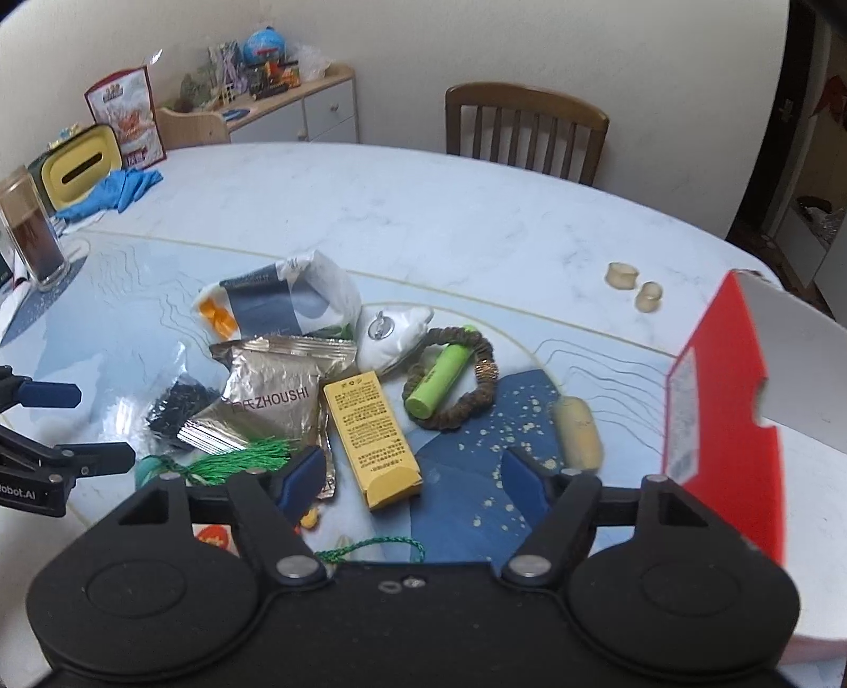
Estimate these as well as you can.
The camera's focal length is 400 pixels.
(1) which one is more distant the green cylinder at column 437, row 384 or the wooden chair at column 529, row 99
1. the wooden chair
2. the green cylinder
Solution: 1
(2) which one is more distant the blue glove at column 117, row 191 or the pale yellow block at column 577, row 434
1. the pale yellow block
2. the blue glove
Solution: 2
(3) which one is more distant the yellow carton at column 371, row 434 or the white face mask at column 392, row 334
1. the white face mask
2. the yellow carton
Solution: 1
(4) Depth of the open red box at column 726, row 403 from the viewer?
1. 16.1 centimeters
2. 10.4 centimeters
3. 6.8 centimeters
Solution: 1
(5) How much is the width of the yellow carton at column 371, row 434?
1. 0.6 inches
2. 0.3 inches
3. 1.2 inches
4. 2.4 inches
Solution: 3
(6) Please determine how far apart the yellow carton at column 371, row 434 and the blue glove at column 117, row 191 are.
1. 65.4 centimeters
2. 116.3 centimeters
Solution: 1
